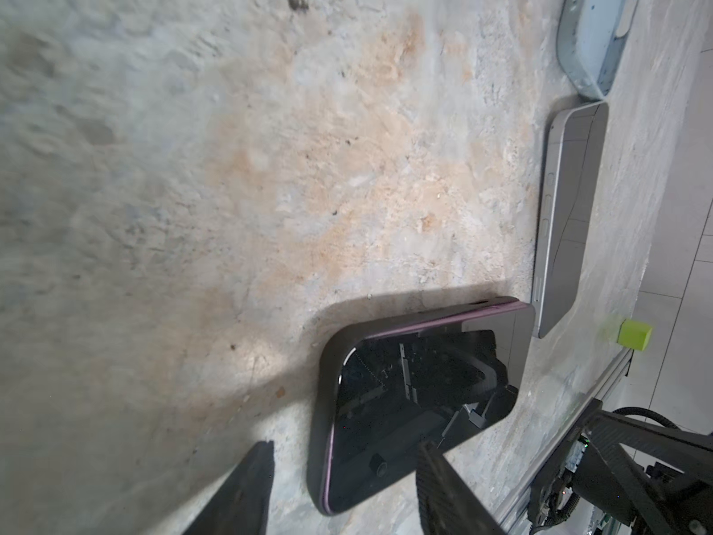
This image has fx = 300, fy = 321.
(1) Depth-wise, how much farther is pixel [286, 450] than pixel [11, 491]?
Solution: Approximately 45 millimeters.
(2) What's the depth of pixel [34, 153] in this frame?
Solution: 56 millimeters from the camera.
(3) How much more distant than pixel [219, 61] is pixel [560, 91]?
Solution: The gap is 115 millimeters.
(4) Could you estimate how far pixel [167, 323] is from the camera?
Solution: About 74 millimeters from the camera.
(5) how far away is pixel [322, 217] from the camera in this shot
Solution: The camera is 98 millimeters from pixel [322, 217].
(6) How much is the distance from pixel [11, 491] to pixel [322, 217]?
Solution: Just about 96 millimeters.
